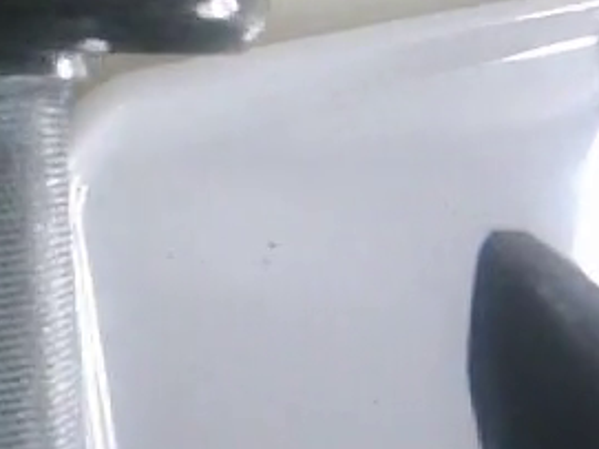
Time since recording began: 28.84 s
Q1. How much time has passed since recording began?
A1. 28.84 s

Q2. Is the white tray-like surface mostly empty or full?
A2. Mostly empty

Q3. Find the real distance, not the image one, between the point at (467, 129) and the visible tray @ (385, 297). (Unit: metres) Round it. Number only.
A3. 0.05

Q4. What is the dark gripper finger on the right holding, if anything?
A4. It doesn't appear to be holding anything.

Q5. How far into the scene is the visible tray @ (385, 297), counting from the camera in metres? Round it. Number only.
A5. 0.27

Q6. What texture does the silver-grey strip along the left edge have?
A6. Fine horizontal ridges

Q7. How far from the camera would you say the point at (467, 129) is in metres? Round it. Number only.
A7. 0.29

